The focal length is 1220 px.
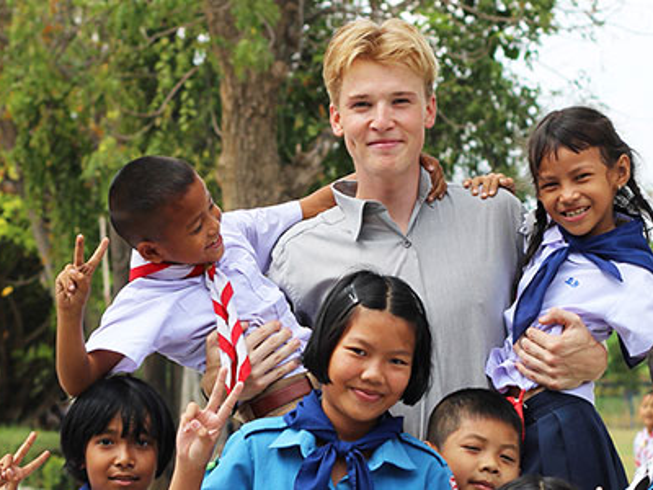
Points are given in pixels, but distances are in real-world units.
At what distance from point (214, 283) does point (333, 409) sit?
0.73 m

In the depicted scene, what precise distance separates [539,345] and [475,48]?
27.9 feet

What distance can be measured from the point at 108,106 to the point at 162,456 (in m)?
9.43

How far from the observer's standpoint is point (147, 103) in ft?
44.0

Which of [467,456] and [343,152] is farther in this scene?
[343,152]

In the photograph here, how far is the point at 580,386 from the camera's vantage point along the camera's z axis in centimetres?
374

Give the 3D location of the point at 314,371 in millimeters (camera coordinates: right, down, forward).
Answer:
(-32, 328, 3172)

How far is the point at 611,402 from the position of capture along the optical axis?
1892 inches

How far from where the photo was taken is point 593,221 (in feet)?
12.4

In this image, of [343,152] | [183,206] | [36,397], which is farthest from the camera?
[36,397]

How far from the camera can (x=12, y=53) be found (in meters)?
13.4

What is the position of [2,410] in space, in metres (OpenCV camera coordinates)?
(-7.96, 4.07, 29.96)

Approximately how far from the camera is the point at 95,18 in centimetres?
1236

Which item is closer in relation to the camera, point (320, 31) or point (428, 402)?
point (428, 402)

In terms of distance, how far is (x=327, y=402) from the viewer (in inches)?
123

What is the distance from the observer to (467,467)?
3621mm

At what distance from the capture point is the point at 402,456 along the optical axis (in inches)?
121

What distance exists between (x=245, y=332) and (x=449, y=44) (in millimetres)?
8159

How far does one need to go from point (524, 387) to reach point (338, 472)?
88 centimetres

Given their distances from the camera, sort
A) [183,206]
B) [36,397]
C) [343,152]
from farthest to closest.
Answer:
[36,397]
[343,152]
[183,206]

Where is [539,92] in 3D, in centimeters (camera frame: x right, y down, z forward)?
(213, -153, 1229)

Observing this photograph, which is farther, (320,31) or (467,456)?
(320,31)

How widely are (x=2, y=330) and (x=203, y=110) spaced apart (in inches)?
668
